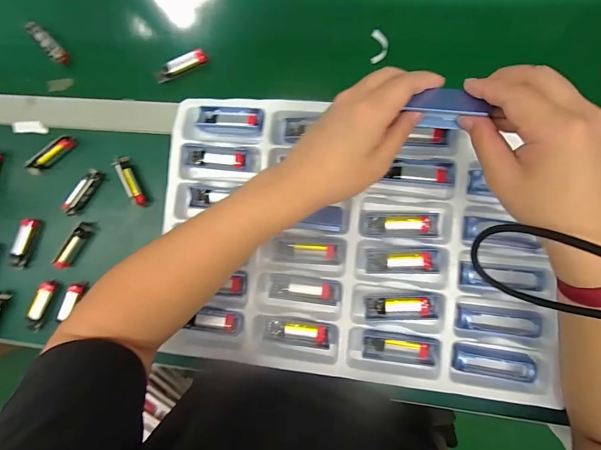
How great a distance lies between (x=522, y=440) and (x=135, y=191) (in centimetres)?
91.8

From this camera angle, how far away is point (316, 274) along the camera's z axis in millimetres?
387

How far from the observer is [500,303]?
35.1 centimetres

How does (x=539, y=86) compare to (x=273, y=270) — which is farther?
(x=273, y=270)

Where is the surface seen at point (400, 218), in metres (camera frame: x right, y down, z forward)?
(0.112, -0.007, 0.377)

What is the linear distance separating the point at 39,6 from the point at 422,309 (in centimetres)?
72.3

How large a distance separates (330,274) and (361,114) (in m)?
0.193

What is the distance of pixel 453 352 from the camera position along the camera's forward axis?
0.366 m

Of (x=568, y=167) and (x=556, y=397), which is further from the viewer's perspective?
(x=556, y=397)

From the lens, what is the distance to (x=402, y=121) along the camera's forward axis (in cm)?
27.9

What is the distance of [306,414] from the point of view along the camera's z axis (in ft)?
1.027

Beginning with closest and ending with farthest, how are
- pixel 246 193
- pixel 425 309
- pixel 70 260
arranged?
pixel 246 193 < pixel 425 309 < pixel 70 260

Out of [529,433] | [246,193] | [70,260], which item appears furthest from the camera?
[529,433]

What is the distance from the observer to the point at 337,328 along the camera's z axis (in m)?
0.382

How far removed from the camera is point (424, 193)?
0.380m

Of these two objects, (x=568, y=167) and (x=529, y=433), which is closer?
(x=568, y=167)

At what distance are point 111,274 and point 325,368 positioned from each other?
0.241 m

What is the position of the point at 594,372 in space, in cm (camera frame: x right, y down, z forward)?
(25.0, 12.6, 28.4)

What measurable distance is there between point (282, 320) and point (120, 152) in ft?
0.989

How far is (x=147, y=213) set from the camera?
0.443 metres

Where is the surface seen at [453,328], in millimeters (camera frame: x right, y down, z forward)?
(166, 112, 363)

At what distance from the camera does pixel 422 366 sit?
370 mm

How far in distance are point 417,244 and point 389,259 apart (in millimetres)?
35
